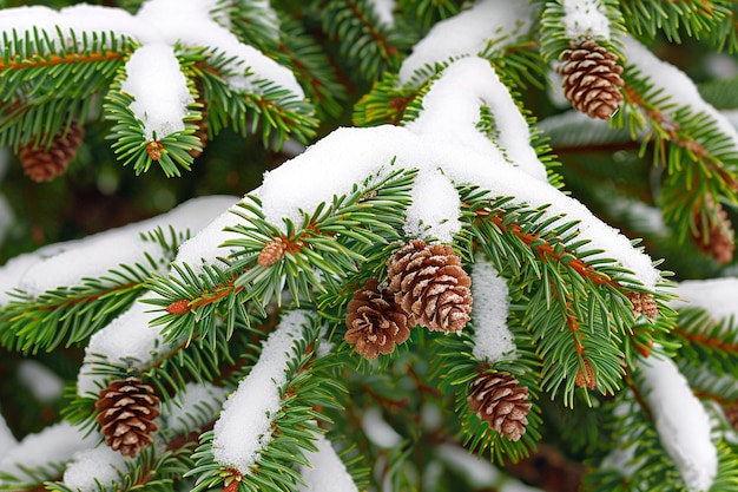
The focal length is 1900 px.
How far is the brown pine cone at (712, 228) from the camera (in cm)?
119.9
